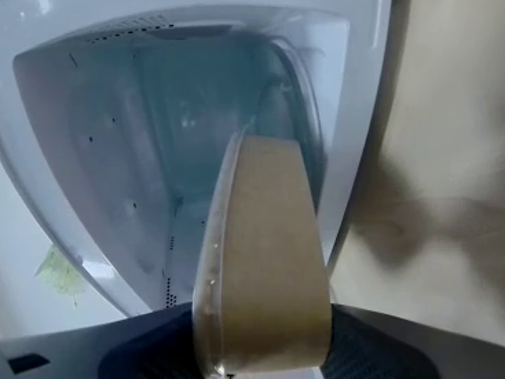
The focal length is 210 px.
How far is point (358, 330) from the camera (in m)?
0.062
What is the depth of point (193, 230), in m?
0.380
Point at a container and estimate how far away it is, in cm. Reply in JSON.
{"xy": [256, 247], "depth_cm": 8.9}
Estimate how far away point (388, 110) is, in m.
0.132
